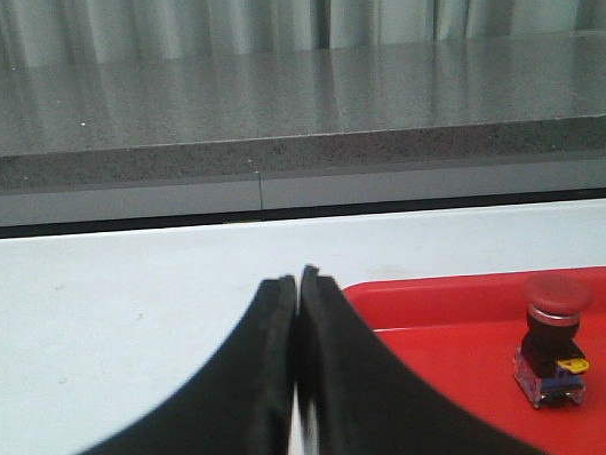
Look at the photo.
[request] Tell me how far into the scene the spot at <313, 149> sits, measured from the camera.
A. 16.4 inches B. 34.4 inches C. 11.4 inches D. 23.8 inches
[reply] D
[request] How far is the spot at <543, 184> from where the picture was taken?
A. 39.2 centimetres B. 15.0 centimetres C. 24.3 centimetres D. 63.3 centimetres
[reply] D
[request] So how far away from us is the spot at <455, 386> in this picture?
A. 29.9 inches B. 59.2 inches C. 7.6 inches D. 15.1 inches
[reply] D
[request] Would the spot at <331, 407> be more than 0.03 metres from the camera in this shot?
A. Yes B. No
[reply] A
